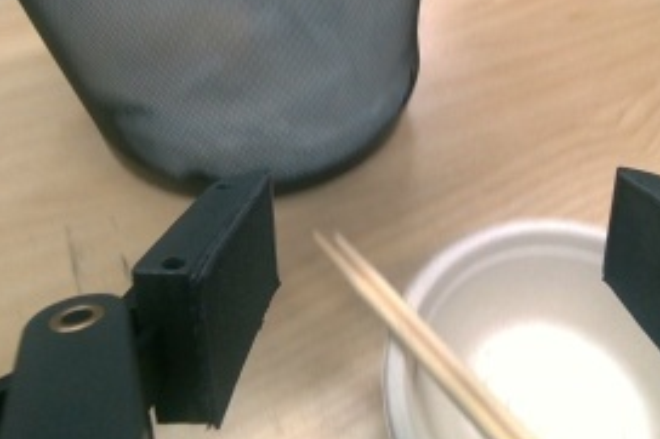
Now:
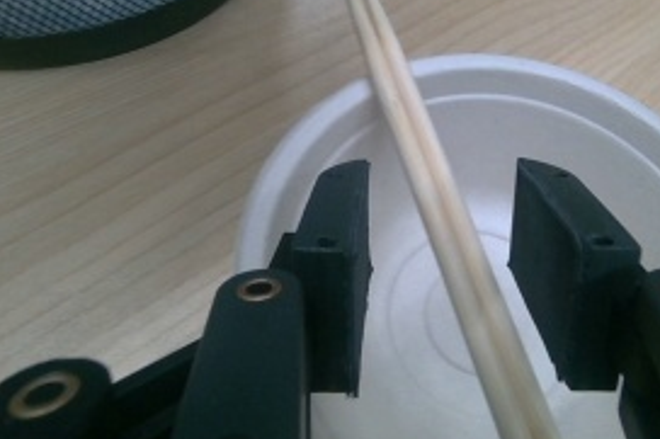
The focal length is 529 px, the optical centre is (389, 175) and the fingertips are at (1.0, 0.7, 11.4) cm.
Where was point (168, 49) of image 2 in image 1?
[330, 192]
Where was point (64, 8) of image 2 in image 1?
[265, 164]
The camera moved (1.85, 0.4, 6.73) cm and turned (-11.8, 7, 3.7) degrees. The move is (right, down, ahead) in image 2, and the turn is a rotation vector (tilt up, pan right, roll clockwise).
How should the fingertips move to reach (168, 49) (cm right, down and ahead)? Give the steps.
Match in image 1: (330, 192)
Lens distortion: small
Without the rotation = (330, 192) rotated by (11.8, -7, -3.7) degrees = (259, 87)
Disparity in x = 259 - 168 = 91 px
Pixels from centre = 259 - 389 = -130 px
Depth = (focal length * move right - pixels from centre * move ahead) / disparity = (529 * 1.85 - (-130) * 6.73) / 91 = (978.65 - (-874.9)) / 91 = 1853.55 / 91 = 20.4 cm
Right of the camera = (x - centre x) * depth / focal length = (168 - 389) * 20.4 / 529 = -8.5 cm
Down from the camera = (y - centre y) * depth / focal length = (49 - 175) * 20.4 / 529 = -4.9 cm
Offset = (right, down, depth) - fingertips = (-8.5, -4.9, 20.4) - (1.0, 0.7, 11.4) = (-9.5, -5.6, 9.0) cm
Would the fingertips close on that exact spot? no
